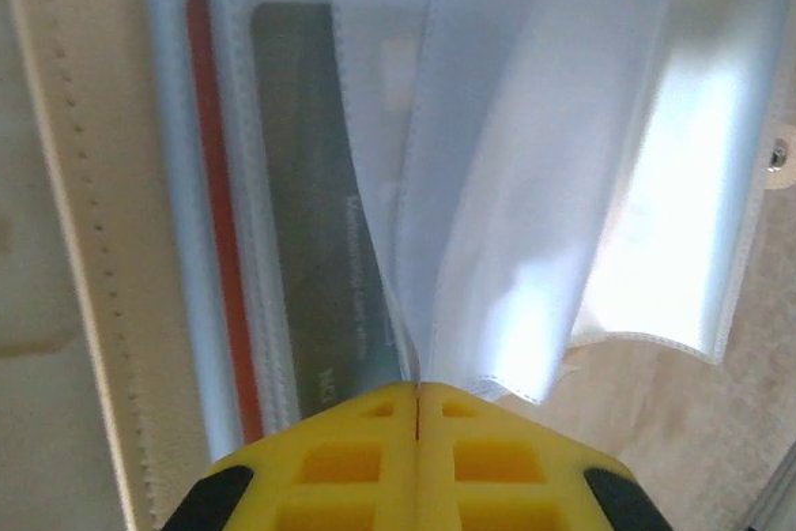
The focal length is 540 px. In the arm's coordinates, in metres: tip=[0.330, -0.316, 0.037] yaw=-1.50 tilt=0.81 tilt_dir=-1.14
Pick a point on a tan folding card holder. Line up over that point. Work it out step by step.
Tan folding card holder: at (67, 225)
Going straight down, the gripper lands at: (375, 386)
Offset right in the image: about -0.046 m
Offset up in the image: about 0.036 m
Image right, in the arm's axes = (cos(yaw), sin(yaw)) = (cos(-1.50), sin(-1.50)) = (0.071, -0.997)
Image up, in the arm's axes = (-sin(yaw), cos(yaw)) = (0.997, 0.071)
Move = offset right * image right + offset up * image up = -0.046 * (0.071, -0.997) + 0.036 * (0.997, 0.071) = (0.033, 0.048) m
Target = tip + move = (0.330, -0.316) + (0.033, 0.048) = (0.363, -0.268) m
Distance to move = sqrt(0.033^2 + 0.048^2) = 0.058 m
Lined up already (within 0.02 m)? 0.058 >= 0.02, so no
